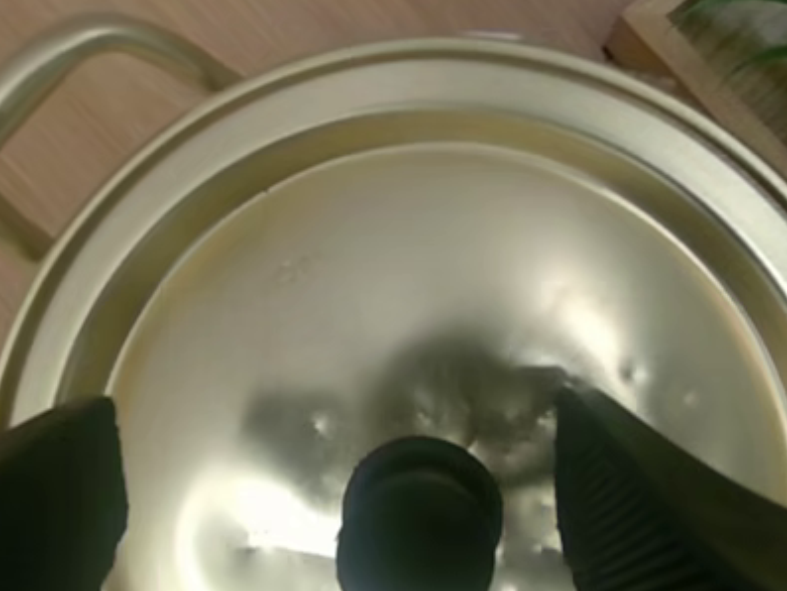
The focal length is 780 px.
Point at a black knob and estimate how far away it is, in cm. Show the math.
Location: (419, 534)
Opposite edges: (342, 527), (495, 549)
Size in the image = √((495 - 342)² + (549 - 527)²) = 155 px
Real size ≈ 2.3 cm
Distance from the camera = focal length × real size / size in the image = 780 × 2.3 / 155 = 11.6 cm
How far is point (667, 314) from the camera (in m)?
0.140
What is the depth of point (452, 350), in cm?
14.2
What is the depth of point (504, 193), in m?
0.146
